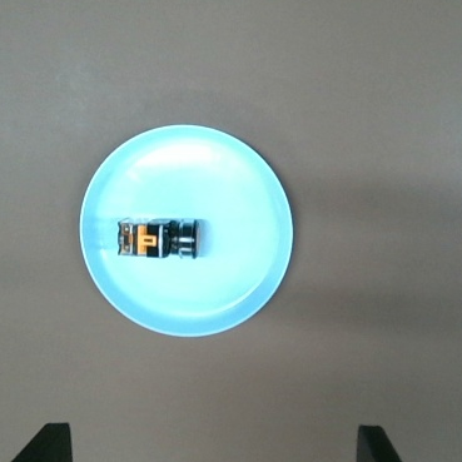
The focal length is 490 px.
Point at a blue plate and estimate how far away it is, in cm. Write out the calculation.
Location: (178, 172)
Edge pixels: (80, 231), (292, 231)
Size in the image = 292 − 80 = 212 px
Physical size ≈ 18.4 cm
Depth = focal length × physical size / size in the image = 490 × 18.4 / 212 = 42.5 cm
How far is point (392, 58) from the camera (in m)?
0.403
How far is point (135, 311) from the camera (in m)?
0.444
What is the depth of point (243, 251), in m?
0.437
